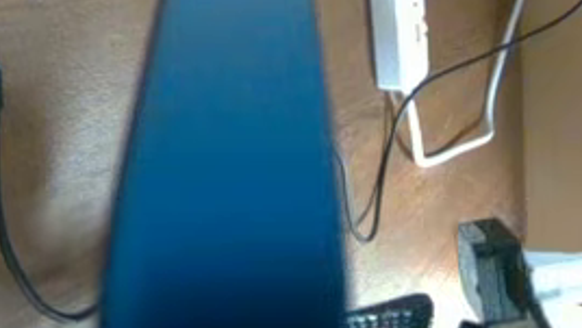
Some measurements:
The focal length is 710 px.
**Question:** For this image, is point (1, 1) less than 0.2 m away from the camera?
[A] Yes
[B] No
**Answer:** [B] No

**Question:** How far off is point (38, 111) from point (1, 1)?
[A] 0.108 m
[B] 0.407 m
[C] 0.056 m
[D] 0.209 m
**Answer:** [C] 0.056 m

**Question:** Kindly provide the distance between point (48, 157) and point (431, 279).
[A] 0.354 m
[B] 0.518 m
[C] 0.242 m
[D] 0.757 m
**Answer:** [B] 0.518 m

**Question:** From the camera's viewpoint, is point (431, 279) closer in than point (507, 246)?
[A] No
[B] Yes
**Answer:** [A] No

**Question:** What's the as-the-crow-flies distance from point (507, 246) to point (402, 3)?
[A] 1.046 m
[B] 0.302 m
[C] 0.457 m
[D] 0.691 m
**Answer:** [B] 0.302 m

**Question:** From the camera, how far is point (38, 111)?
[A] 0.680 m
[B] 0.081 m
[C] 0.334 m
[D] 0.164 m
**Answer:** [C] 0.334 m

